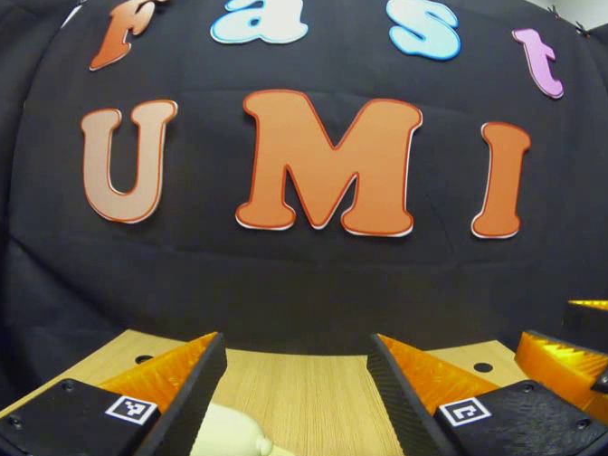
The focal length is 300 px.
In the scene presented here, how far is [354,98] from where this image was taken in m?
0.610

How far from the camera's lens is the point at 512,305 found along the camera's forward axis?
709 mm

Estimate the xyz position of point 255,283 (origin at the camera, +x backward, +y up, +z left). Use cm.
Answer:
(-69.5, -15.7, 11.9)

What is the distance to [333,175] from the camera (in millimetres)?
641

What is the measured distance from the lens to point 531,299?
0.713 meters

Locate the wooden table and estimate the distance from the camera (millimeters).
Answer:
(318,417), 457 millimeters

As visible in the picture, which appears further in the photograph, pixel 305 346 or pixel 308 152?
pixel 305 346

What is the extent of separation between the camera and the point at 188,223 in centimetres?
65.1

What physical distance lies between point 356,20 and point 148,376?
863 mm

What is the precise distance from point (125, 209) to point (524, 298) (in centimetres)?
120.2

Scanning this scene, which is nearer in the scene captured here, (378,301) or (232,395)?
(232,395)

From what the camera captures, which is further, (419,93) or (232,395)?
(419,93)

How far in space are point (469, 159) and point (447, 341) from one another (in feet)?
1.995

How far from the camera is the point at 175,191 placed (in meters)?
0.632

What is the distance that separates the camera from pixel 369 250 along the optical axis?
27.41 inches

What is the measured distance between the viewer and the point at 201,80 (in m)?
0.581

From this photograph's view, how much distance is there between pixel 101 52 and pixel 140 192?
562 millimetres

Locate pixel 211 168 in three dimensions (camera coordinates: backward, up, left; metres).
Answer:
(-0.628, 0.153, 0.213)
